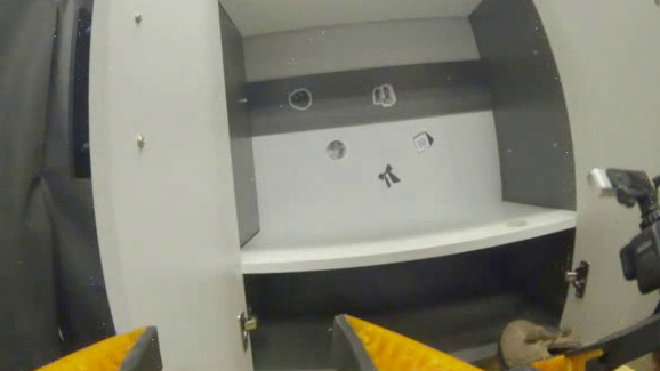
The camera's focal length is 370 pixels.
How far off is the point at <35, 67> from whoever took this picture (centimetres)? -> 79.3
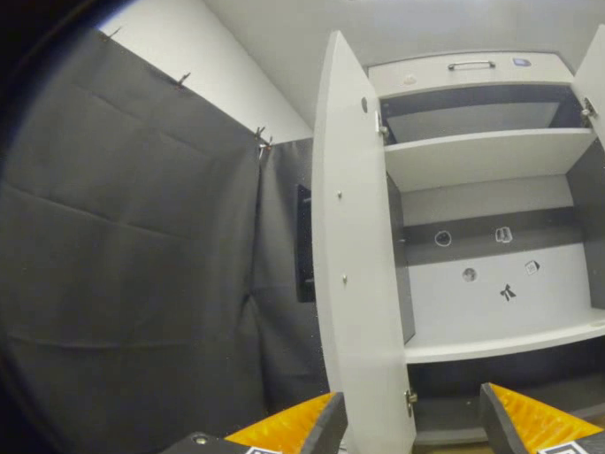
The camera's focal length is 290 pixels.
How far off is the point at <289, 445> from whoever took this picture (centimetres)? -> 8.5
